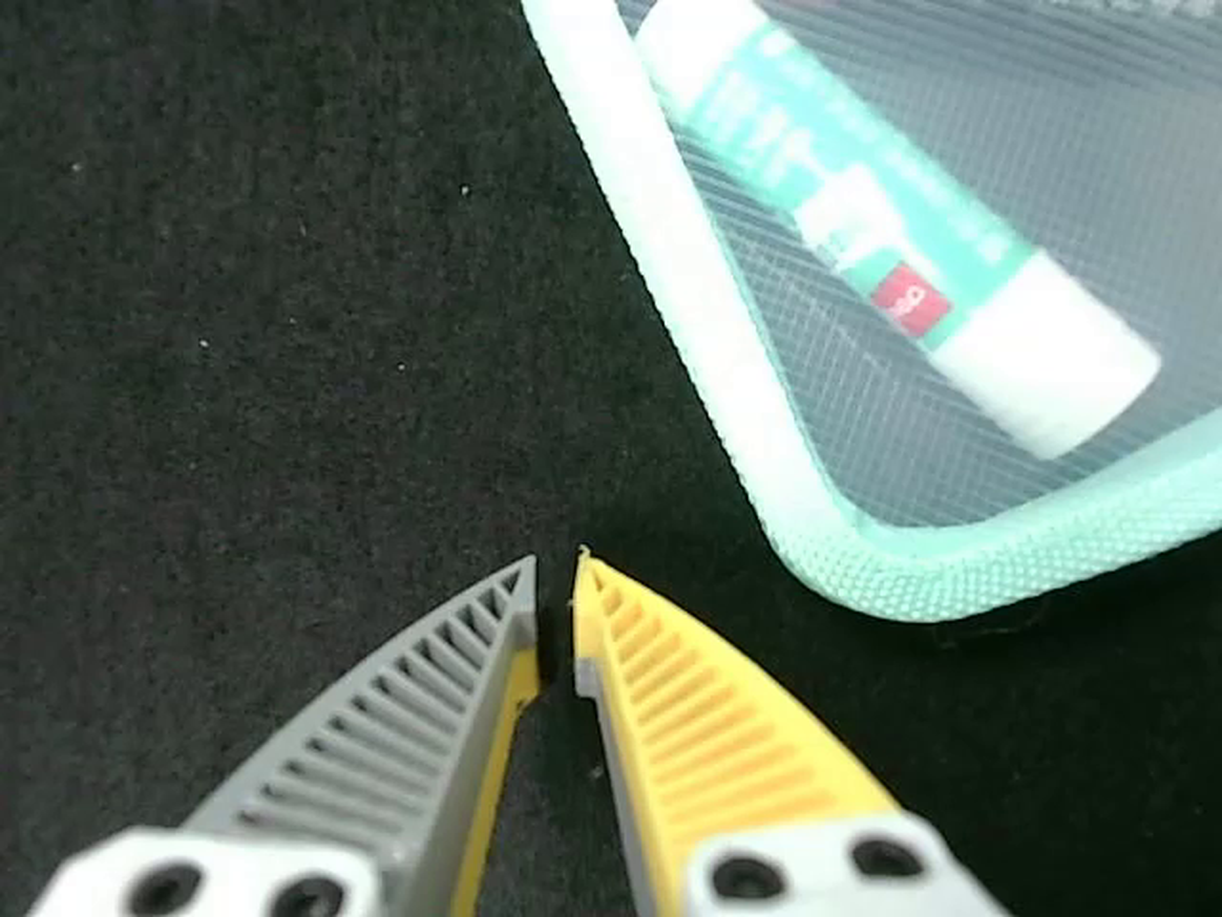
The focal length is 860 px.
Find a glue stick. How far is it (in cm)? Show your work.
Pixel: (1007, 325)
Edge pixels: (833, 273), (931, 161)
Span in pixels = √((931 − 833)² + (273 − 161)²) = 149 px
Actual span ≈ 2.5 cm
Depth = focal length × actual span ÷ span in pixels = 860 × 2.5 ÷ 149 = 14.4 cm
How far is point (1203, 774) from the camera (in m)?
0.134
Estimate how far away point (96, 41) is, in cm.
19.0
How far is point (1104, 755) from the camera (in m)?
0.137
